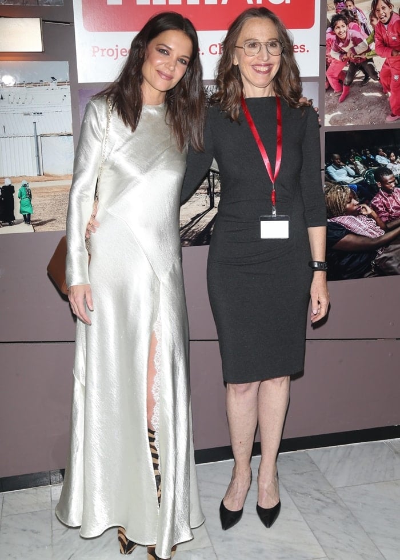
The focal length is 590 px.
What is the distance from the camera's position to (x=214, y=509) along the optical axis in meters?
2.52

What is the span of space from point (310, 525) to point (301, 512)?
3.6 inches

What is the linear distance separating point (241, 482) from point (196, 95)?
1.55 m

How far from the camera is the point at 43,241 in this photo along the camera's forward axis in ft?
8.22

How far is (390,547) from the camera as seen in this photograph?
7.36 ft

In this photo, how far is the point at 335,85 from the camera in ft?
8.51

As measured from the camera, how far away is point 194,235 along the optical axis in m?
2.63

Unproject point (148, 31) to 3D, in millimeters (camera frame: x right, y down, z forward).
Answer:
(-173, -839, 1979)

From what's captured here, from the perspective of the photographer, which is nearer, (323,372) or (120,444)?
(120,444)

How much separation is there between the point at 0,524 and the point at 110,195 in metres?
1.48

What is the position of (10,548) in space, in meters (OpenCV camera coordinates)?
(-0.74, 1.04, 2.28)

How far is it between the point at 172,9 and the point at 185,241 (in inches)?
38.0

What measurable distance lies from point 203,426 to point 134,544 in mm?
728

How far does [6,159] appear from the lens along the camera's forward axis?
2385 millimetres

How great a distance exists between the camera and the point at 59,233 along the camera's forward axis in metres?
2.50

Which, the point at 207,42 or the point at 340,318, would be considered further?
the point at 340,318

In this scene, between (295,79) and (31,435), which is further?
(31,435)

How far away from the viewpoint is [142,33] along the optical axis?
2004 millimetres

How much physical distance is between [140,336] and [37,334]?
2.55 feet

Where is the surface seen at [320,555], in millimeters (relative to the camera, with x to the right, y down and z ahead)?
(453, 1037, 2207)

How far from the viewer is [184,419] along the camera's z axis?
2.13 meters
